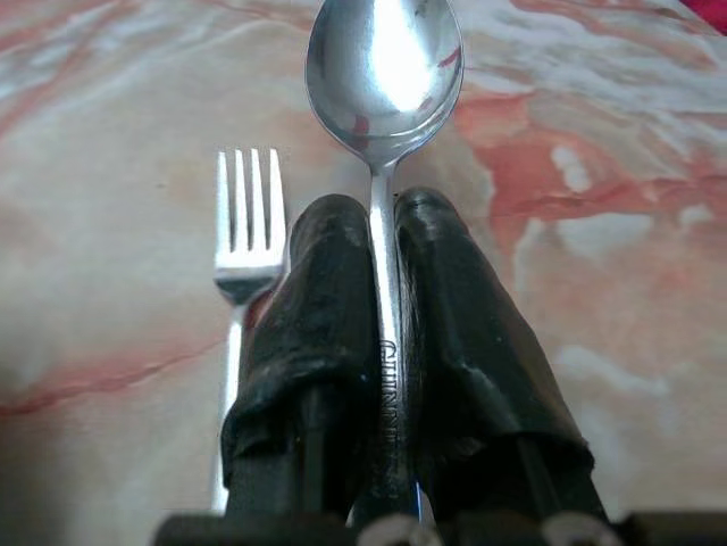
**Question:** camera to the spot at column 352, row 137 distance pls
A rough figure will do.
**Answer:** 12 centimeters

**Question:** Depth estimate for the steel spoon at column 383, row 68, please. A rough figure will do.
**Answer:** 11 centimeters

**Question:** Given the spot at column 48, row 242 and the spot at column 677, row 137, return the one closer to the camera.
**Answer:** The spot at column 48, row 242

